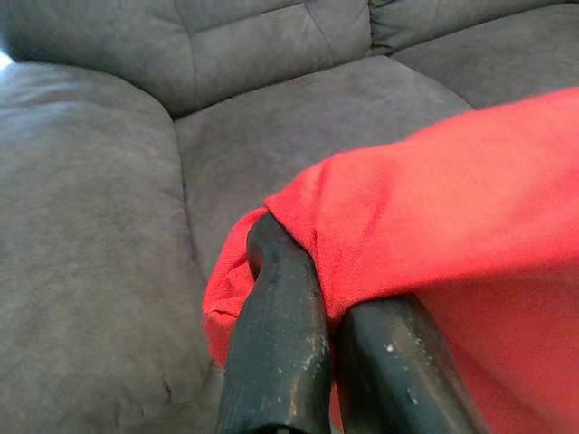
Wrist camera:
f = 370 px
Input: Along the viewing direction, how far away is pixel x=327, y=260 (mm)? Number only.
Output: 66
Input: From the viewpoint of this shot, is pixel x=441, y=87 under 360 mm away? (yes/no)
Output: No.
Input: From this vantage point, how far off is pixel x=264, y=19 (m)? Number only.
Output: 0.657
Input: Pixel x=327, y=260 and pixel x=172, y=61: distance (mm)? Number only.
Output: 661
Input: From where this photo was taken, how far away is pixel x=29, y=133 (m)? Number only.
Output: 0.432
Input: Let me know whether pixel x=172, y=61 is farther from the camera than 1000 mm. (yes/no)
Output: No.
